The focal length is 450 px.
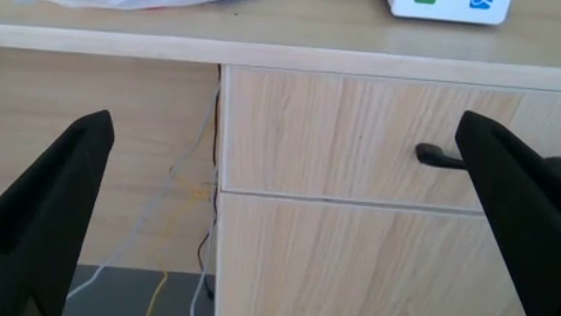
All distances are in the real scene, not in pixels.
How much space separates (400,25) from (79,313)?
41.69 inches

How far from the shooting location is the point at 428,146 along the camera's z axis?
0.376 m

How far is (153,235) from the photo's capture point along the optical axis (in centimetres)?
112.4

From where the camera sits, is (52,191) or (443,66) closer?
(52,191)

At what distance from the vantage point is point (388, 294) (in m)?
0.513

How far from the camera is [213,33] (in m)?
0.326

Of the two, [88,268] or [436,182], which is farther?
[88,268]

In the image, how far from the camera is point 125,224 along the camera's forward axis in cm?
110.4

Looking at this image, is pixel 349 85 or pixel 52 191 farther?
pixel 349 85

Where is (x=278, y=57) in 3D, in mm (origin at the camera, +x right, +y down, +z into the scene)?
(-2, -73, 325)

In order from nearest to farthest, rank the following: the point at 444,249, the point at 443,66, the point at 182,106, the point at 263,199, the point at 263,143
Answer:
the point at 443,66 → the point at 263,143 → the point at 263,199 → the point at 444,249 → the point at 182,106

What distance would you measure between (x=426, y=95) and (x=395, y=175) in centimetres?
8.2

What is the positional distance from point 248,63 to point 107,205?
0.854 m

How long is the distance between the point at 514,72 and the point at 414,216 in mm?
161

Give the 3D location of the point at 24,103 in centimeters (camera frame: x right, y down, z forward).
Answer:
(-52.2, -11.0, 88.7)

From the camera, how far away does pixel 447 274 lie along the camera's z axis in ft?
1.620

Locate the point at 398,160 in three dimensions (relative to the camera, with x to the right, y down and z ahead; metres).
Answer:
(0.099, 0.002, 0.391)

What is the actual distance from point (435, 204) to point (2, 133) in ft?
2.977

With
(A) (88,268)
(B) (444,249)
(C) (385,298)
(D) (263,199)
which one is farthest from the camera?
(A) (88,268)

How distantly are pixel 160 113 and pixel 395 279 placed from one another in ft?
1.883

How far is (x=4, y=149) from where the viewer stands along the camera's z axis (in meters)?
0.966

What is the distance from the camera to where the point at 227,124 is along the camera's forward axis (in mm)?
367

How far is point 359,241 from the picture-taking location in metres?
0.460
